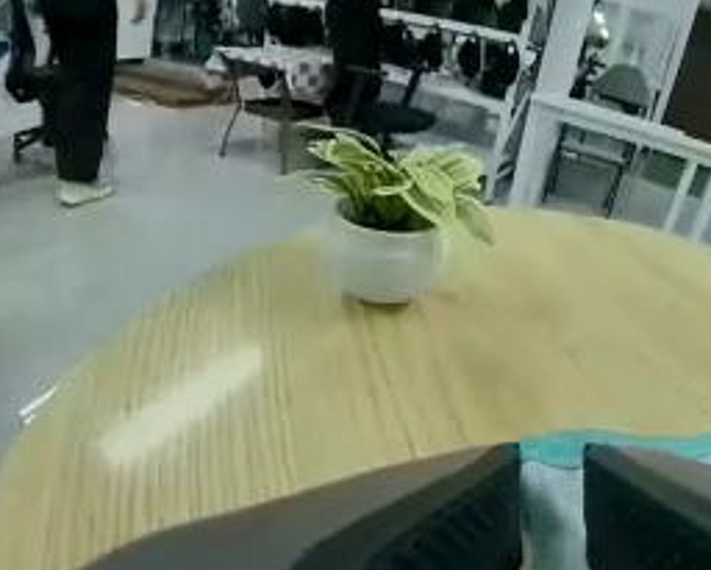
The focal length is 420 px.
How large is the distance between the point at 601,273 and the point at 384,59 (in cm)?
277.0

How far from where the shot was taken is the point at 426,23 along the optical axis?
2.316m

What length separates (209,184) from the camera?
234.4 centimetres

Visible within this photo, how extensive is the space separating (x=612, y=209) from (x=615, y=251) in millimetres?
2759

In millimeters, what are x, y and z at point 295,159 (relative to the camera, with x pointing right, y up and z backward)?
(-396, 761, -2726)

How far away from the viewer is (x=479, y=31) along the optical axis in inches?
84.46

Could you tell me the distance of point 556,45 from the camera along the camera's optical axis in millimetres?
2305

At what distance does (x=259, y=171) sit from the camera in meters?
2.553

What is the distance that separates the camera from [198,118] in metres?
3.497

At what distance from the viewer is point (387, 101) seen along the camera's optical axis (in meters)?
2.744

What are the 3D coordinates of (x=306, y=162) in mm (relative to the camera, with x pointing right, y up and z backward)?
(-322, 737, -2686)

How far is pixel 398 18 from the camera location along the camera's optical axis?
240.0cm

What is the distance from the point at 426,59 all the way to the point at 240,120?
169.9 cm

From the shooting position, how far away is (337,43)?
2223mm

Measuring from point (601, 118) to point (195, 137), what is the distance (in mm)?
2712

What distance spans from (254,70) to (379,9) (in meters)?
0.808

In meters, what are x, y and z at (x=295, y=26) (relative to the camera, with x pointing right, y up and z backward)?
(-0.548, 1.781, -2.874)

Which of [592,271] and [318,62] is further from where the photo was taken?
[318,62]

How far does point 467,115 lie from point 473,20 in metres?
0.829
